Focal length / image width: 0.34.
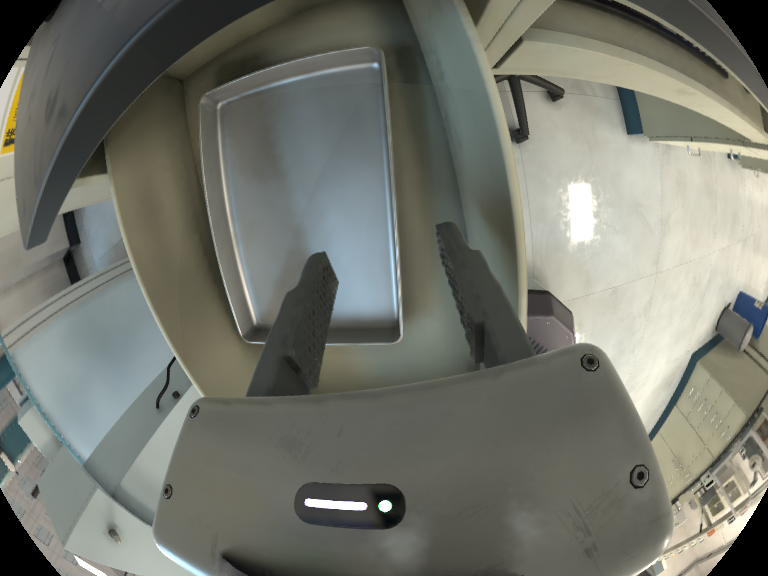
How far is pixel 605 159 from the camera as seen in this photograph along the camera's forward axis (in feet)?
2.117

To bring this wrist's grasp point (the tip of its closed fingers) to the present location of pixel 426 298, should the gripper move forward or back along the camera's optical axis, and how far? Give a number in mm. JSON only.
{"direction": "forward", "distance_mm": 89}

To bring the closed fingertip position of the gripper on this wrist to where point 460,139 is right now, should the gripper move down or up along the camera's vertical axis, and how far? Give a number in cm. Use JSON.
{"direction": "up", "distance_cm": 7.4}

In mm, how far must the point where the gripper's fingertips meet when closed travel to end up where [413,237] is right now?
75

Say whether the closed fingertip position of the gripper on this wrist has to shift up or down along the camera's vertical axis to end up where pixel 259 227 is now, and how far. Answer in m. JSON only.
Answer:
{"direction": "up", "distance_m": 0.032}

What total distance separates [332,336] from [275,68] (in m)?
0.235

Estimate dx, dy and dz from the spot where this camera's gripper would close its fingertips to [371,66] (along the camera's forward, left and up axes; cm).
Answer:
(1.0, 1.0, 15.3)

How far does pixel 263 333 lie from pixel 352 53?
0.262 metres

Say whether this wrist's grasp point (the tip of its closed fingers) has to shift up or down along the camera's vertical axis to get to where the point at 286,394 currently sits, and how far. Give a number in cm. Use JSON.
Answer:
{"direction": "down", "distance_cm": 5.8}

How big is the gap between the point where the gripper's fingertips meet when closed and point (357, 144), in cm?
9.9

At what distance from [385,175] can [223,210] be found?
0.150 meters

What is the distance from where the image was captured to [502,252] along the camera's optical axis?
0.421 ft

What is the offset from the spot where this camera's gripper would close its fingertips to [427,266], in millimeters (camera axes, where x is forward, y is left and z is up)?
(77, -37, -4)

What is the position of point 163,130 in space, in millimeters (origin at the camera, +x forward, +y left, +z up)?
(143, 198, 141)

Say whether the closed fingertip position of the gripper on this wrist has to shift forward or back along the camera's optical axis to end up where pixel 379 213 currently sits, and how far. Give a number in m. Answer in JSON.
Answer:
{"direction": "forward", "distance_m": 0.059}

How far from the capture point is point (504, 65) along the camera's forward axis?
0.147 meters

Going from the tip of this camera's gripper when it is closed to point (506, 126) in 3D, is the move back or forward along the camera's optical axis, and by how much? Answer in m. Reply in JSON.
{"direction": "back", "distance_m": 0.058}

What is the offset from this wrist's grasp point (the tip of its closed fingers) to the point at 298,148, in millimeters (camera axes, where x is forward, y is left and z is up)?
(40, 70, 91)

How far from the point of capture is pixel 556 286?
0.859 metres

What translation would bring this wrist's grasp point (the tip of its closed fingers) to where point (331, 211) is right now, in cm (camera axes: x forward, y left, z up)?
(6.0, 4.3, 4.0)
